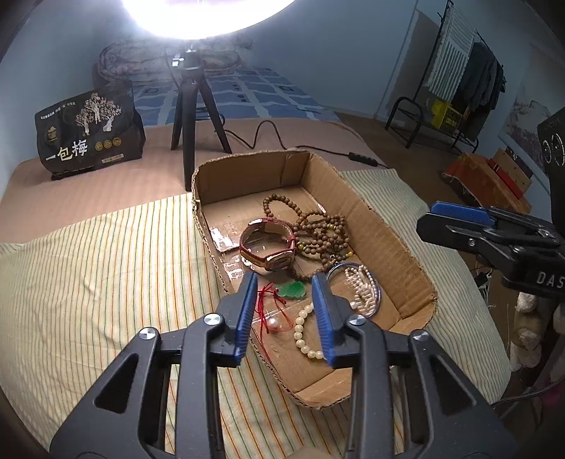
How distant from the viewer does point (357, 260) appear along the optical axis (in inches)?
10.11

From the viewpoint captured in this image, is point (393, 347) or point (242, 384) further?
point (242, 384)

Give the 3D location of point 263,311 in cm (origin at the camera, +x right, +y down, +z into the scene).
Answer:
(-1.8, 7.7, 19.5)

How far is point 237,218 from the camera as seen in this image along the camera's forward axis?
0.259 m

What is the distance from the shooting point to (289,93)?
0.764 meters

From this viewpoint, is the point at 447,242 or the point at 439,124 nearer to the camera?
the point at 447,242

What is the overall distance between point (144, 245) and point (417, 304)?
30.9 cm

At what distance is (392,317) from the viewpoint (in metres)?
0.210

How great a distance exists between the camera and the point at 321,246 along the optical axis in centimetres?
24.4

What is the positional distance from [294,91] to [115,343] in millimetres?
997

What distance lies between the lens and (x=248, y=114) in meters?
0.527

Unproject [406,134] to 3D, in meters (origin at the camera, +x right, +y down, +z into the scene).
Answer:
(1.177, -0.896, 1.687)

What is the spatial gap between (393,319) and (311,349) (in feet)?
0.340

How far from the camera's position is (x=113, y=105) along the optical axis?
0.232 m

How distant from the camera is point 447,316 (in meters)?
0.223

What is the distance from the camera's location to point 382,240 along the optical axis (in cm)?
22.8

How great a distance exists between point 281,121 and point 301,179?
261 mm

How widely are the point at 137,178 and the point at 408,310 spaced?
42.0cm

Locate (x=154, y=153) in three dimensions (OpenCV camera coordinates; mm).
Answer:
(-239, -140, 339)

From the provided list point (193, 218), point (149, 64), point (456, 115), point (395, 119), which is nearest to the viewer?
point (193, 218)

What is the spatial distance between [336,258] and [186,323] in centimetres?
17.5

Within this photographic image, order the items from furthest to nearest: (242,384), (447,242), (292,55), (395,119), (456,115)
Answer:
(395,119) → (456,115) → (292,55) → (242,384) → (447,242)
